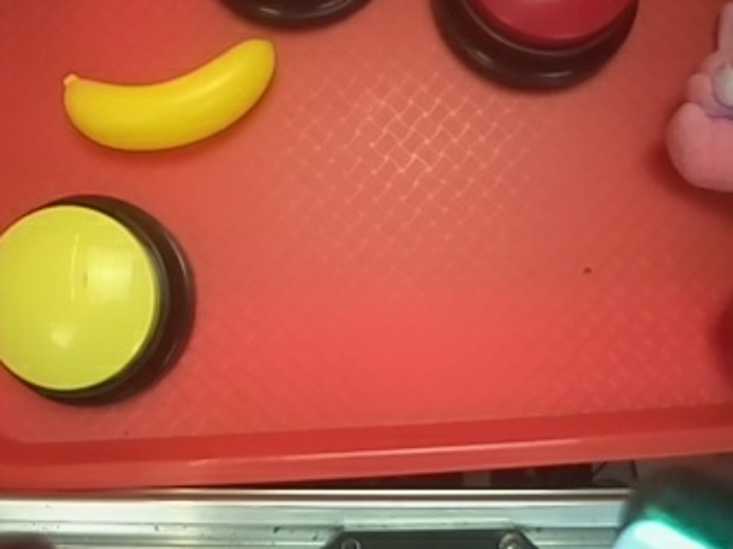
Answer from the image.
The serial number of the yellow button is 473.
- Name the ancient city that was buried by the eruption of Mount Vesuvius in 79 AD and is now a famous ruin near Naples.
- Pompeii
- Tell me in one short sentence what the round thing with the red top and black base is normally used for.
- It is pressed to trigger a sound or signal.
- I'm wondering how far the yellow button located at [73, 298] is from the banana located at [173, 97]. Use millimeters.
- Around 88mm, point to point.
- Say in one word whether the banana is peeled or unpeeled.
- Unpeeled
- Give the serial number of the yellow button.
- 473
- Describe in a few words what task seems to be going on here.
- Handling objects on a tray
- How far is the yellow button located at [73, 298] from me, looking through this camera? Use millimeters.
- Roughly 269mm.
